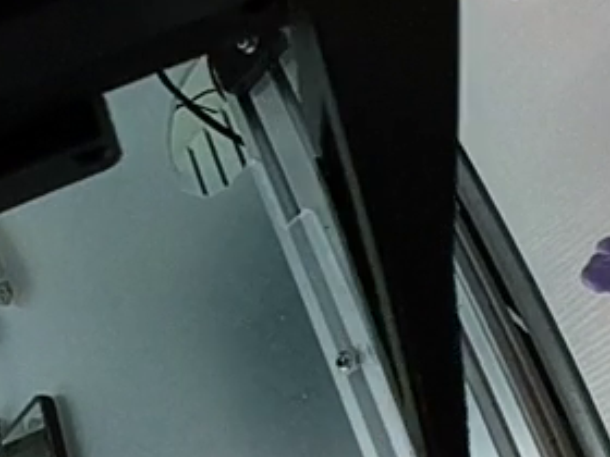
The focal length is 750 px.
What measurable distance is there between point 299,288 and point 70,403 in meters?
0.279

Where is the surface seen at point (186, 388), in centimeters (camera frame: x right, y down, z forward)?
(-7.5, 10.2, 46.7)

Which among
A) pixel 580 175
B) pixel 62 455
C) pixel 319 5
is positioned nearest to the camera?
pixel 319 5

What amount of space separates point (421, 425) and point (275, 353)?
1.050 ft

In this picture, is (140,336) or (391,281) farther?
(140,336)

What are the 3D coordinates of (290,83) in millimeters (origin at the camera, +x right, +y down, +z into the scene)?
(-8, -84, 428)

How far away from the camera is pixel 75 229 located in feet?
1.964

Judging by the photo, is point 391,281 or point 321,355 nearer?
point 391,281

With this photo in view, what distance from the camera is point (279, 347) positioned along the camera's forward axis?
1.341 ft

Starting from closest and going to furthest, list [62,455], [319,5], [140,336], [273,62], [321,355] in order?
[319,5]
[321,355]
[273,62]
[140,336]
[62,455]

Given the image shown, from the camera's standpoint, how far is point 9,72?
9.2 cm

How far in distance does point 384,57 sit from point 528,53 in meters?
0.266

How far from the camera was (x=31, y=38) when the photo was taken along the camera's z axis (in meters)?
0.086

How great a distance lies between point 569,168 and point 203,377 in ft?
0.845

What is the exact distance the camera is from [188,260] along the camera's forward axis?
48.0 cm

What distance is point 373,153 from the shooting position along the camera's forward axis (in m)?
0.089

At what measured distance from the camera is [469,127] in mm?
348

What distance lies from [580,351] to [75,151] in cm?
23.6

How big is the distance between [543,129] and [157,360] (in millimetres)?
300

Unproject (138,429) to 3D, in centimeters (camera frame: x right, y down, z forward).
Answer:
(-11.6, 14.2, 50.3)

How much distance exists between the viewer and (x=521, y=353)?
0.310 metres

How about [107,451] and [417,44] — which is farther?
[107,451]

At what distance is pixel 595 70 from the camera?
303 millimetres
